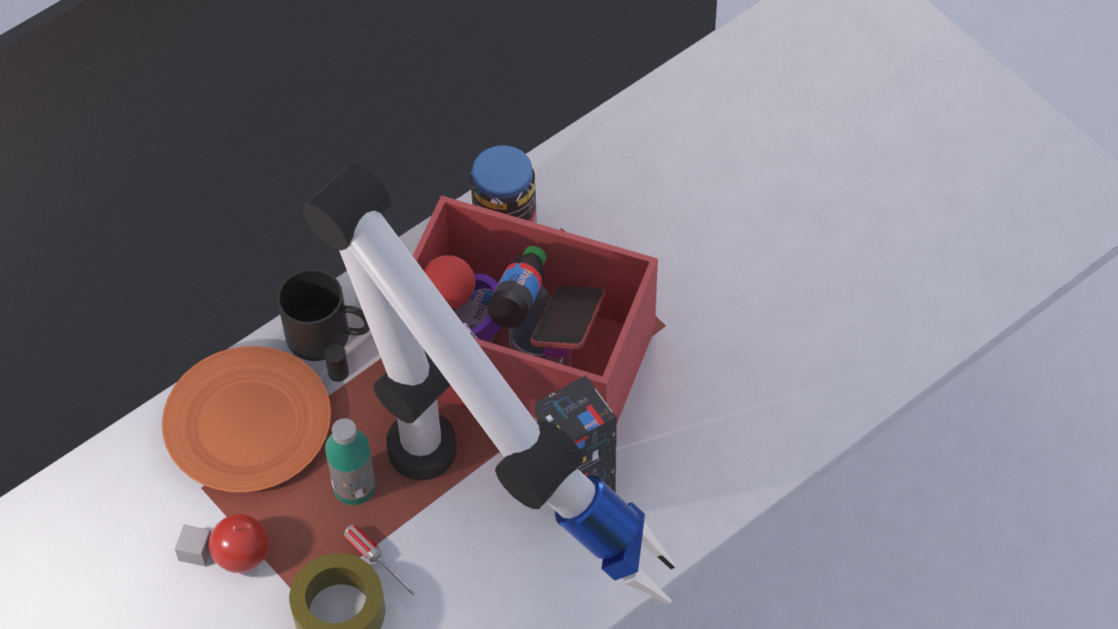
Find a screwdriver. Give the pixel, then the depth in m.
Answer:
(368, 548), 2.884 m

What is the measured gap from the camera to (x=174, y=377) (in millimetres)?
3617

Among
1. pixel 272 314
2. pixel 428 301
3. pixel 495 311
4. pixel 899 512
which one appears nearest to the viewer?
pixel 428 301

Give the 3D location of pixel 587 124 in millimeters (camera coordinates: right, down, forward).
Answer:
(41, -273, 3271)

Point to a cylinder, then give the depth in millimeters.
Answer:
(336, 362), 3003 millimeters

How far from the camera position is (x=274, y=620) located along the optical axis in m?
2.86

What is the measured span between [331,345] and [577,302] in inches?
13.15

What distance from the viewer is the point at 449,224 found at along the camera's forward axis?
9.946 ft

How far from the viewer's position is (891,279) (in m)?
3.12

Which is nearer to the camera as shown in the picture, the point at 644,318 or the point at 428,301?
the point at 428,301

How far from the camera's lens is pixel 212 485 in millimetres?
2939

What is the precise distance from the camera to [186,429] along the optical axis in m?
3.00

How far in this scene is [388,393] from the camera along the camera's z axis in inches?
110.75

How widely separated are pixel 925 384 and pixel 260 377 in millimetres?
883

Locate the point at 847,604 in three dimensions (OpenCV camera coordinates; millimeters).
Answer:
(484, 486, 3826)

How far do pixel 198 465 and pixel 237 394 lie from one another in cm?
12.0

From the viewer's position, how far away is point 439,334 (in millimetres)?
2568

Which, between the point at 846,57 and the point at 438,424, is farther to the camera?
the point at 846,57

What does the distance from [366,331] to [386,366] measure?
26.4 centimetres
